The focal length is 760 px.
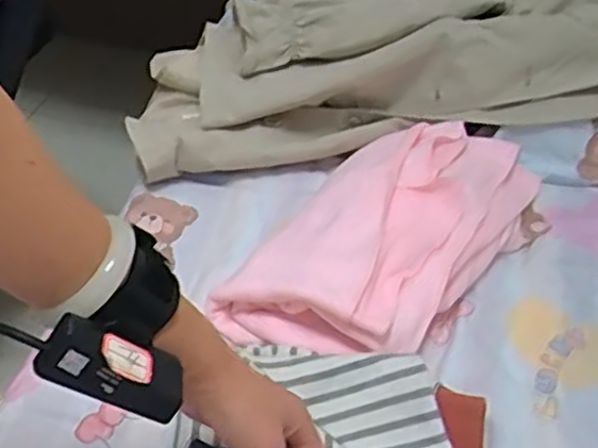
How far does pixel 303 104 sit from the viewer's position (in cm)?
88.2

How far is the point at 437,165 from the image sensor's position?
779mm

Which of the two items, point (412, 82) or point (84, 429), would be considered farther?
point (412, 82)

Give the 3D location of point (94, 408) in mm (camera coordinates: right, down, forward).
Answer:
(-164, 147, 595)

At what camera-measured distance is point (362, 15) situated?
927 millimetres

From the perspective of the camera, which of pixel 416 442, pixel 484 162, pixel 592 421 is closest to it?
pixel 416 442

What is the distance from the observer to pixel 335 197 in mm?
760

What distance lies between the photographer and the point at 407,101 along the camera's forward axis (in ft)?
2.842

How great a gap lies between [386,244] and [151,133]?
0.284 m

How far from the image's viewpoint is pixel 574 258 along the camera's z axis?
807mm

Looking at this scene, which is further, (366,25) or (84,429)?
(366,25)

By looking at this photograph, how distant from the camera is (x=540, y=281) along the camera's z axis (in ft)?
2.498

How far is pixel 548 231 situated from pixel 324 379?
0.361 m

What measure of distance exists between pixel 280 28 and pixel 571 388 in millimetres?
513

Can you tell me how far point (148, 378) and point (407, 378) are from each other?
27.1 centimetres

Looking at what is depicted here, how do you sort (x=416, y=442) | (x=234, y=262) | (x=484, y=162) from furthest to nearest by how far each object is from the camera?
(x=484, y=162) → (x=234, y=262) → (x=416, y=442)

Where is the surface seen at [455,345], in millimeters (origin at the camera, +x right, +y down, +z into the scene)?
(138, 108, 686)

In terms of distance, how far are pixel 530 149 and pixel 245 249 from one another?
0.355m

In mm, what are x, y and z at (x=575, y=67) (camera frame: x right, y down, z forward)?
(308, -174, 894)

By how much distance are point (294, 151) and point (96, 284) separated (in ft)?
1.553

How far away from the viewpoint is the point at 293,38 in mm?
896

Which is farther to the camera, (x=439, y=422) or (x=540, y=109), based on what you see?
(x=540, y=109)

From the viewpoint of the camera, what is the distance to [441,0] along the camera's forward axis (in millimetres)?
963
